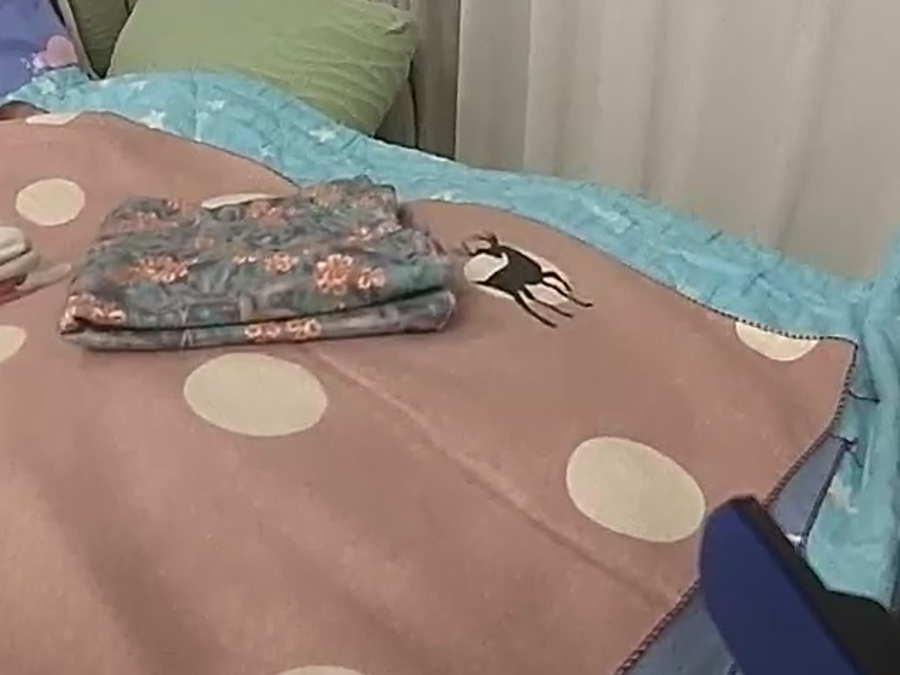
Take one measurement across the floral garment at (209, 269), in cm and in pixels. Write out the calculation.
True size ~ 21.4 cm
Edges: (73, 281), (441, 250)
Apparent size = sqrt((441 - 73)**2 + (281 - 250)**2) = 369 px
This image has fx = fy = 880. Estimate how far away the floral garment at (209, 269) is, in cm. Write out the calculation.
Distance = focal length * true size / apparent size = 880 * 21.4 / 369 = 51.0 cm
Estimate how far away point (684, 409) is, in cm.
44.8
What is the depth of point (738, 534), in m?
0.10
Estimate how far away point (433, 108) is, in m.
1.23
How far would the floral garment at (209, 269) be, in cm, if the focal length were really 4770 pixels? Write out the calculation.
Distance = focal length * true size / apparent size = 4770 * 21.4 / 369 = 276.6 cm
